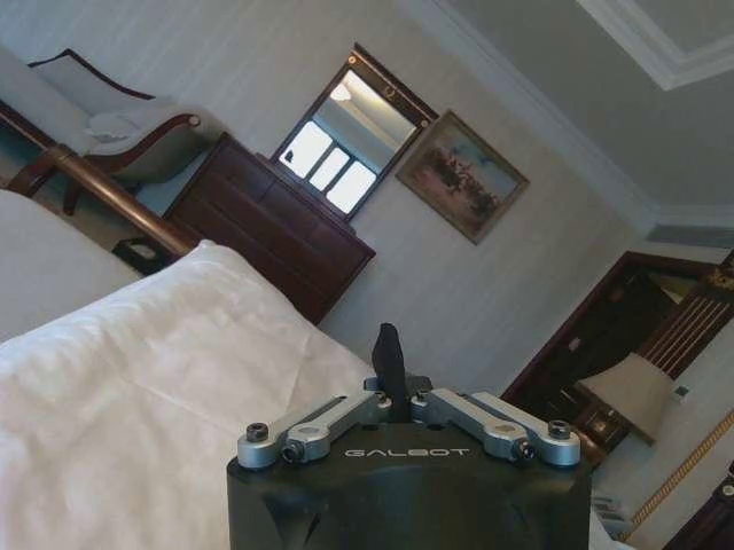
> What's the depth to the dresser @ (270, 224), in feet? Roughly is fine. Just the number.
9
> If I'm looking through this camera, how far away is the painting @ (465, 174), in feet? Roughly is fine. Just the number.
11
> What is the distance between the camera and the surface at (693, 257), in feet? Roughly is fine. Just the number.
9
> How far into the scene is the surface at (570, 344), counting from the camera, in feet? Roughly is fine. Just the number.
11
